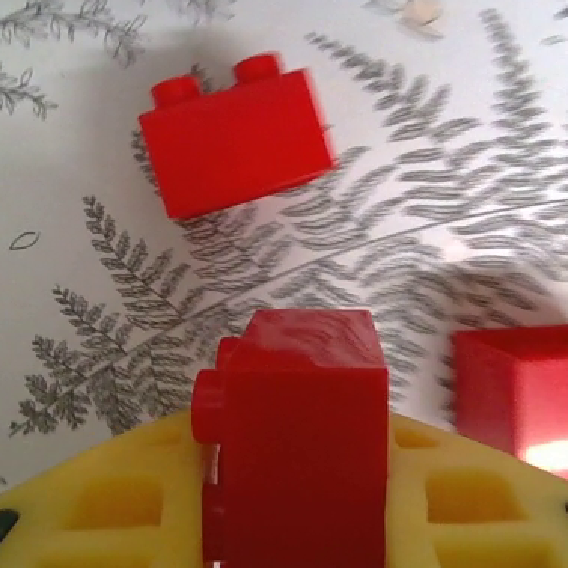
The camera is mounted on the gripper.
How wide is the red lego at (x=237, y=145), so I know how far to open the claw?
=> Maybe 20 millimetres.
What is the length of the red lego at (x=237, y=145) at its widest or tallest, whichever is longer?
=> Approximately 31 millimetres.
